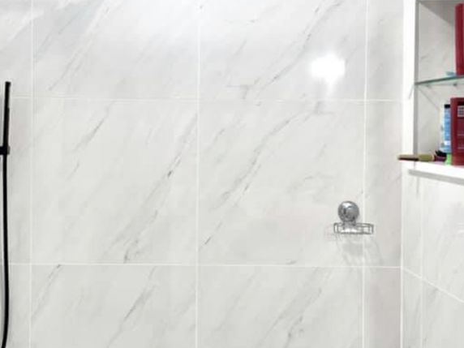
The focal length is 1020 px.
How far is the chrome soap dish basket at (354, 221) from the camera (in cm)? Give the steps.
Opposite edges: (332, 228), (374, 228)
True size ~ 15.0 cm
Apparent size = 374 - 332 = 42 px
Distance = focal length * true size / apparent size = 1020 * 15.0 / 42 = 364.3 cm
